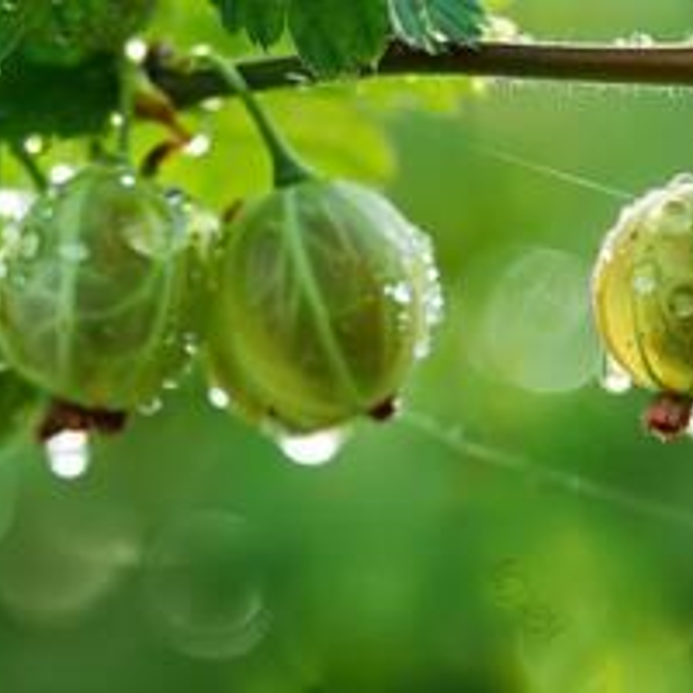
Question: Compute the real length of the translucent berry at x=317, y=299. Answer in inches. Round it.
Answer: 1in.

Question: how far away is the cluster of gooseberry at x=81, y=299 from the camera in this shot
Answer in inches. Round it.
Answer: 13in.

